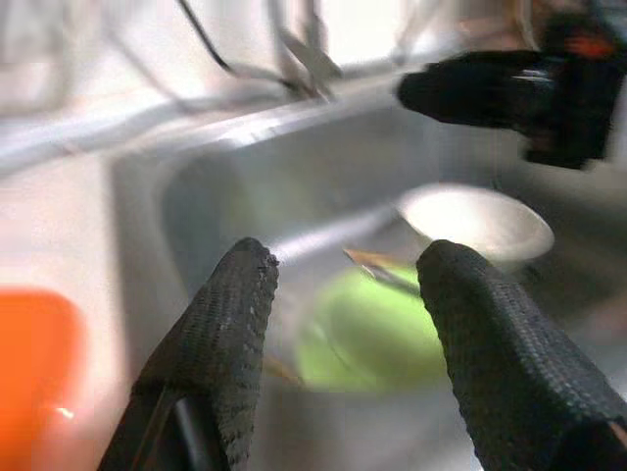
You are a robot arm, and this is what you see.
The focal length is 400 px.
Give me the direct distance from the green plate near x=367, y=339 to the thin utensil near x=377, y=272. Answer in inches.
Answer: 4.3 inches
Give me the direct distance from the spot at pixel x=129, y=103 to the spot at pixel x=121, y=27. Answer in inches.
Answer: 3.2 inches
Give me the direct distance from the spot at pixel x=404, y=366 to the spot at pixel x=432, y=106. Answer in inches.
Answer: 9.5 inches
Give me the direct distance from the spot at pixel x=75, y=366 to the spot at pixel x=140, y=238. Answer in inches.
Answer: 4.7 inches
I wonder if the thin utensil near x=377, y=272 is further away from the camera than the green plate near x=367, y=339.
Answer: yes
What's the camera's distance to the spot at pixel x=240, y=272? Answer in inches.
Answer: 3.2 inches
